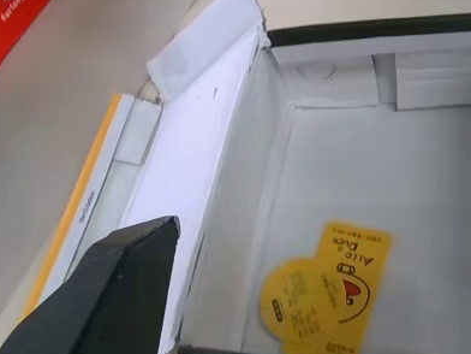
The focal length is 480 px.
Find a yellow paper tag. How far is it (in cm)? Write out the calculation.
Pixel: (303, 298)
Endpoints: (260, 306), (343, 296)
Span in pixels = sqrt((343 - 260)^2 + (306 - 296)^2) = 84 px
Actual span ≈ 4.3 cm
Distance from the camera = focal length * actual span / span in pixels = 480 * 4.3 / 84 = 24.6 cm
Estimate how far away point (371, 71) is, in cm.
25.8
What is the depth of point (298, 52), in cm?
24.9
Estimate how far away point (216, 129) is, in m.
0.234
